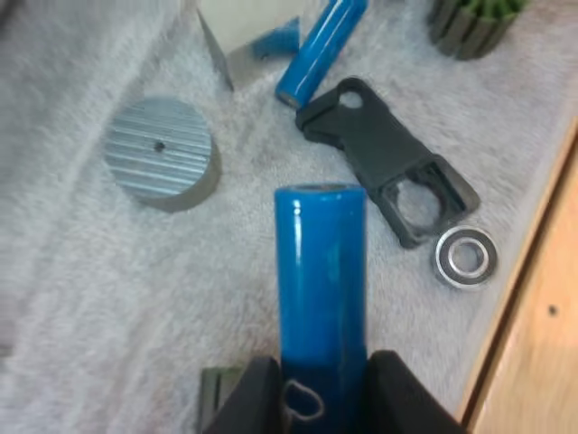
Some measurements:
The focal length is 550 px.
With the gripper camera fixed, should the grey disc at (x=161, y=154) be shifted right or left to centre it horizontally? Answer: Right
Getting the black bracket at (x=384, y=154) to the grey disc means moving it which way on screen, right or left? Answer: Left
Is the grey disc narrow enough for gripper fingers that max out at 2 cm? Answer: No
